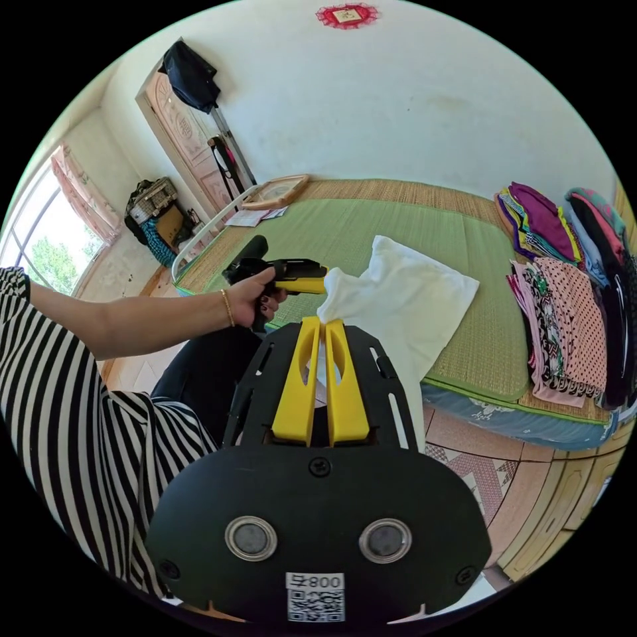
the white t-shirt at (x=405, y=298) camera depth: 0.451 metres
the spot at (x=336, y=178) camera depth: 0.953 metres
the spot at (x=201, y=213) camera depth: 1.774 metres
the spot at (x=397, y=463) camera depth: 0.044 metres
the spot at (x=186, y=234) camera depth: 1.809 metres
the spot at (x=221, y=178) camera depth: 1.256 metres
